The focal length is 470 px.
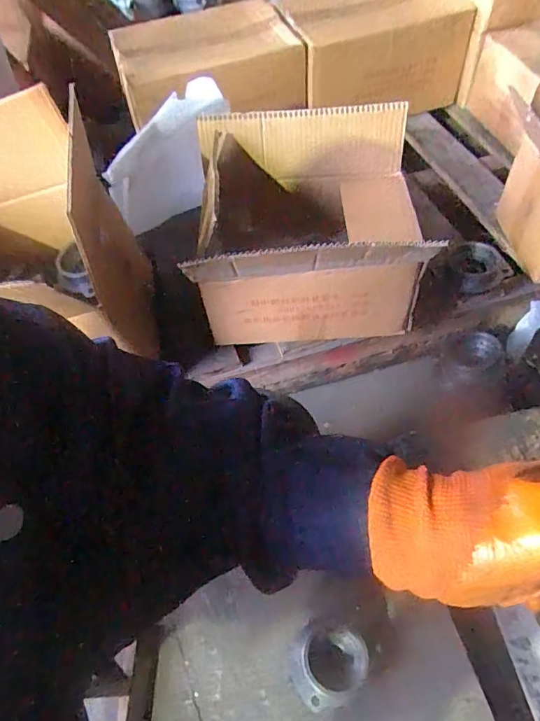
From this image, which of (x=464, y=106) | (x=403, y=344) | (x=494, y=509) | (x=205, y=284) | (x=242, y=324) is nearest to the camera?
(x=494, y=509)

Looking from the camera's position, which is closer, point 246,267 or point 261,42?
point 246,267

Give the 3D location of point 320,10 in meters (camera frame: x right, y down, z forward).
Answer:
(0.095, -0.654, 0.877)

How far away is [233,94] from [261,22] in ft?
0.456

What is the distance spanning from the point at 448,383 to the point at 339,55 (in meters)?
0.649

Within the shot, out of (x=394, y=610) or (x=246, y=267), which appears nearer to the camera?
(x=246, y=267)

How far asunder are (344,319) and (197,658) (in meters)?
0.530

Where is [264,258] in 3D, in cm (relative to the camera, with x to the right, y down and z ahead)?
(-0.7, -12.1, 55.6)

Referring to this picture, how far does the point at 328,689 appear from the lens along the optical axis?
0.615 metres

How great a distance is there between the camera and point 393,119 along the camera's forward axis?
655mm

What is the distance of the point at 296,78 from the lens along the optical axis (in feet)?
2.959

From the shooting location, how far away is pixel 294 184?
0.742m

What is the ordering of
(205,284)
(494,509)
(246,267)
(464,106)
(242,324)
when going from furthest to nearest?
(464,106)
(242,324)
(205,284)
(246,267)
(494,509)

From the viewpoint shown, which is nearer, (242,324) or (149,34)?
(242,324)

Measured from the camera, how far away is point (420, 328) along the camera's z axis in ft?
2.646

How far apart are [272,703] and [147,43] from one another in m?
1.149

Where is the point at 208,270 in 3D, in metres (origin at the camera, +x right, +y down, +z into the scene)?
(-0.076, -0.110, 0.574)

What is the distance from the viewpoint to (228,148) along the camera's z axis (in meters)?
0.686

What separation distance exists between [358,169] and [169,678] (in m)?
0.786

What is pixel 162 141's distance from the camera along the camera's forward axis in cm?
66.9

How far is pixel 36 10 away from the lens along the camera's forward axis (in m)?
1.097

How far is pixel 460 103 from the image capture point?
41.42 inches

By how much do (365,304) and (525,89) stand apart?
0.683 m
